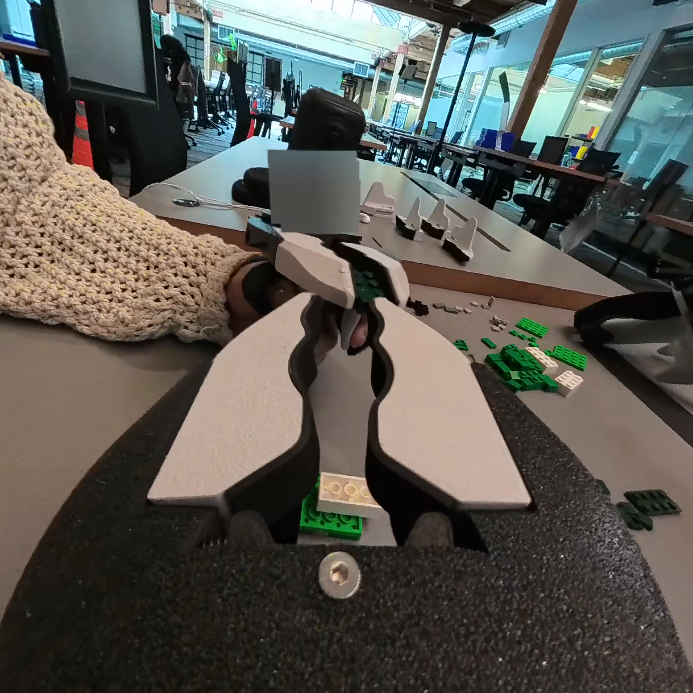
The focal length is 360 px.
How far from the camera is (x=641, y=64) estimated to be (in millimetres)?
4226

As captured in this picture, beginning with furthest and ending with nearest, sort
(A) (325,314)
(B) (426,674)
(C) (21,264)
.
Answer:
(C) (21,264), (A) (325,314), (B) (426,674)

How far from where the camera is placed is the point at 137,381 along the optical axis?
0.789 feet

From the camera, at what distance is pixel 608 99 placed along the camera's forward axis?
4807 millimetres

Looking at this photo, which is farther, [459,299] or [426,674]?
[459,299]

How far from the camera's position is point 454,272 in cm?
48.6

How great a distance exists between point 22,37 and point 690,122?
7.36 meters

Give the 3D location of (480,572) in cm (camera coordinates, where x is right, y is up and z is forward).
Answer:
(1.9, -3.1, 5.2)

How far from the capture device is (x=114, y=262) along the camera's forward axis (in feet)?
0.88

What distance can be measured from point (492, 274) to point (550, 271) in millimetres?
156

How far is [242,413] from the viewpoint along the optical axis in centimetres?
8.0

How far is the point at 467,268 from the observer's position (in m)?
0.50

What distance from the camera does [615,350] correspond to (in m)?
0.44

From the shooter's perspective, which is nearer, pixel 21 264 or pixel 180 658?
pixel 180 658

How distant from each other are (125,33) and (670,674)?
31.49 inches

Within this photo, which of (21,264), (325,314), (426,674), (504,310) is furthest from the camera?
(504,310)

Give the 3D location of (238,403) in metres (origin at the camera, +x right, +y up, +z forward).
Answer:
(-0.024, -0.012, 0.082)

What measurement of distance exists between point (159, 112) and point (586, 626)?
4.415 feet

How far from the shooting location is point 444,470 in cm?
6.9

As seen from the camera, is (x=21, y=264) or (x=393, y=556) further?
(x=21, y=264)

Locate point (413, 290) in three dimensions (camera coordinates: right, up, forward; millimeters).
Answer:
(89, 77, 472)

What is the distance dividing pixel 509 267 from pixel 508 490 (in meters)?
0.55

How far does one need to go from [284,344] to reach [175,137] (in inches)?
51.74
